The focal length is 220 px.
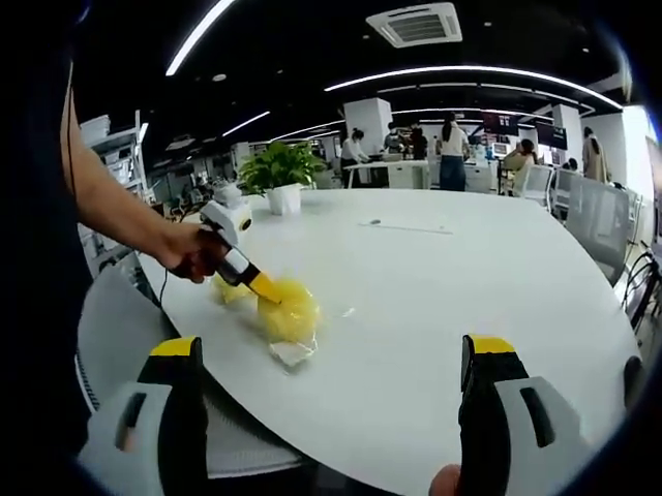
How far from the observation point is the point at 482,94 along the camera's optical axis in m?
3.542

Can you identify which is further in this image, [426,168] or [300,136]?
[300,136]

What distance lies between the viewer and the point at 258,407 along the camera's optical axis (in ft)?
0.571

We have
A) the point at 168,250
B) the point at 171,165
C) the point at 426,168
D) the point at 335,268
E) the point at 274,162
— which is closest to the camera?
the point at 168,250

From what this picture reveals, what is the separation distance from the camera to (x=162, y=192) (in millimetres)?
4394

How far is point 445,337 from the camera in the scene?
9.23 inches

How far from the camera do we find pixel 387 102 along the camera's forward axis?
4876 mm

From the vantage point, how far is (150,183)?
4.103m

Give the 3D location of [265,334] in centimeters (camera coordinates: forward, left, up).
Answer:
(28.7, 9.8, -12.9)

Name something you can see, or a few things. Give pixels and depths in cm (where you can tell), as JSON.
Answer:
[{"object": "grey chair", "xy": [109, 331]}, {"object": "small cable", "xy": [398, 225]}, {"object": "potted plant", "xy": [279, 171], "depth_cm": 84.3}]

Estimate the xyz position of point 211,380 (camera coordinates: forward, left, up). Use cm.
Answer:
(20.4, 15.3, -17.2)

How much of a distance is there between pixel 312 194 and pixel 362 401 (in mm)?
1364

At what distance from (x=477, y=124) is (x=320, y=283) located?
22.380ft

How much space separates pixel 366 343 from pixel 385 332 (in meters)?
0.031

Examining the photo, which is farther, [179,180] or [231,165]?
[231,165]

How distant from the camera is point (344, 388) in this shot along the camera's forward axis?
19.5cm

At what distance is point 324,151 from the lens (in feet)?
18.456

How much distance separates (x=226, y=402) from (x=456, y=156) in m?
2.949
